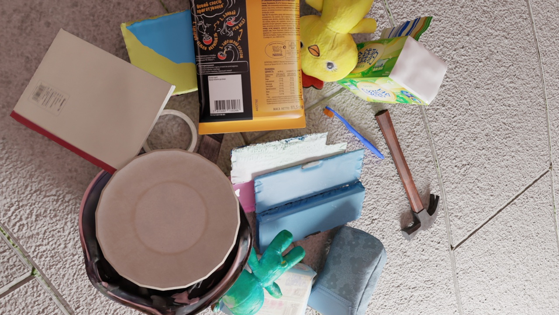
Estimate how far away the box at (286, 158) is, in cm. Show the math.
Edge pixels: (244, 209), (346, 142)
Real size ≈ 22.0 cm
Size in pixels = √((346 - 244)² + (209 - 142)²) = 122 px
Focal length ≈ 400 px
Distance = focal length × real size / size in pixels = 400 × 22.0 / 122 = 72.1 cm
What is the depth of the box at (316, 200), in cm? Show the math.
Edge pixels: (256, 217), (364, 188)
Real size ≈ 21.2 cm
Size in pixels = √((364 - 256)² + (217 - 188)²) = 112 px
Distance = focal length × real size / size in pixels = 400 × 21.2 / 112 = 75.7 cm
